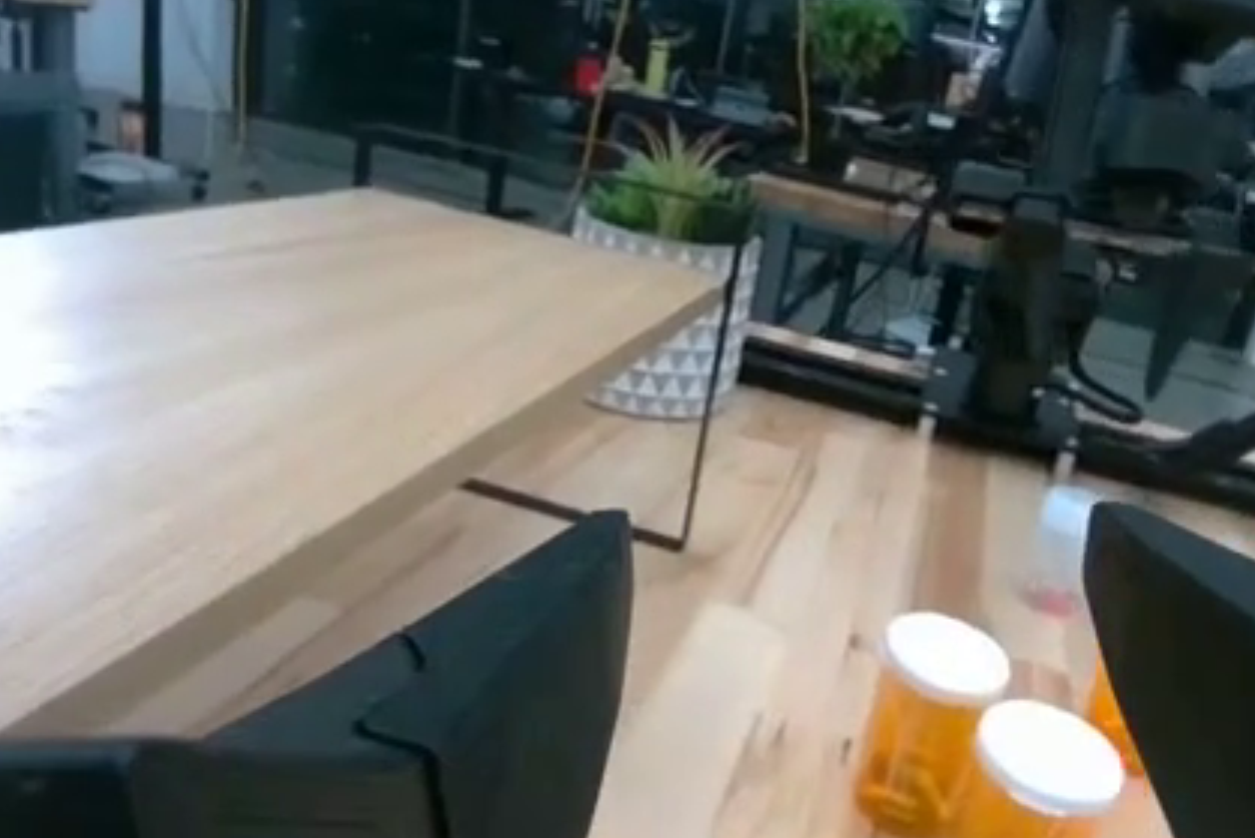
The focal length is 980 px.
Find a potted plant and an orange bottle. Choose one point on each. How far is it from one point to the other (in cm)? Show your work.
Potted plant: at (662, 208), depth ~ 66.1 cm
Orange bottle: at (950, 671), depth ~ 33.0 cm
Difference in the image plane ~ 25.5 cm
Depth difference = 66.1 - 33.0 = 33.1 cm
Straight-line distance = sqrt(difference in the image plane**2 + depth difference**2) = sqrt(25.5**2 + 33.1**2) = 41.8 cm
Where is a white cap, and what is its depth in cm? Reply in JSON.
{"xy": [1049, 758], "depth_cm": 29.7}
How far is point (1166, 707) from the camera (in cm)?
8.9
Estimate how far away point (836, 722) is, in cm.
40.0
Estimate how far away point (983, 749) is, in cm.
29.8
